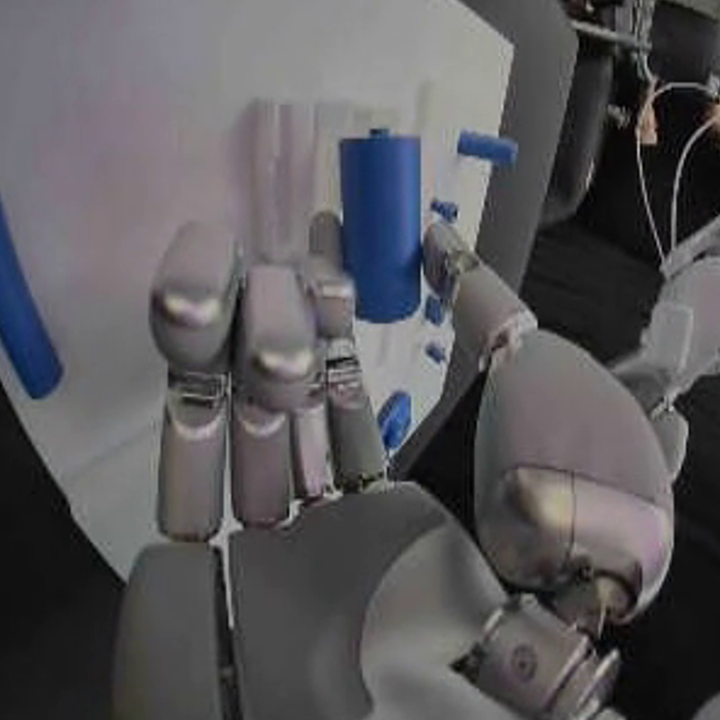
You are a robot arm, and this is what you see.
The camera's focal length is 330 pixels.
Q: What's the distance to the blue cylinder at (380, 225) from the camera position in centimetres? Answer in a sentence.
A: It's about 11cm away.
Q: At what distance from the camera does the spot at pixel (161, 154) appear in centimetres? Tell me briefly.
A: 9cm, roughly.
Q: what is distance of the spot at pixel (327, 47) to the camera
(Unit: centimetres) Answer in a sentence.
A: The camera is 11cm from the spot at pixel (327, 47).
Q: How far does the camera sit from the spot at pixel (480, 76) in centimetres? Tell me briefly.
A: Estimated at 20cm.
